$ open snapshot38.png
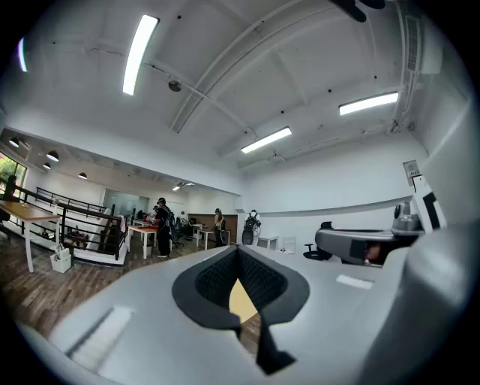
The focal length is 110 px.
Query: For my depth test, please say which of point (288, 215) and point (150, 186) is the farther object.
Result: Point (150, 186)
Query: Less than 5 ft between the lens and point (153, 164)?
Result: No
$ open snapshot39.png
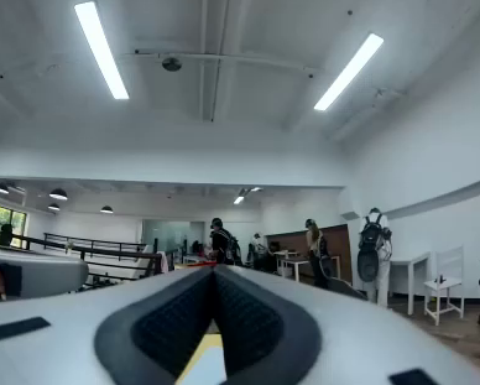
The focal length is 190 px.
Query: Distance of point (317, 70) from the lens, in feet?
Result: 6.6 ft
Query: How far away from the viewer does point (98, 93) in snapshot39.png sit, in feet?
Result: 8.3 ft
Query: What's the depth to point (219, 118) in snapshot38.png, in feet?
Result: 8.4 ft
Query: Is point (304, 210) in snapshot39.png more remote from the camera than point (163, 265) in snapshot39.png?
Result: Yes
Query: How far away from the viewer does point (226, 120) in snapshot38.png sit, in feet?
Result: 8.6 ft
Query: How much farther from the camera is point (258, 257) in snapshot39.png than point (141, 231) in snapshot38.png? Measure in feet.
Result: 15.3 ft
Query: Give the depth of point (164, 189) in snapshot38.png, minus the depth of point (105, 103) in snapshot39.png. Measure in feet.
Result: 11.6 ft
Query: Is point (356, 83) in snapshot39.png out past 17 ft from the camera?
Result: No
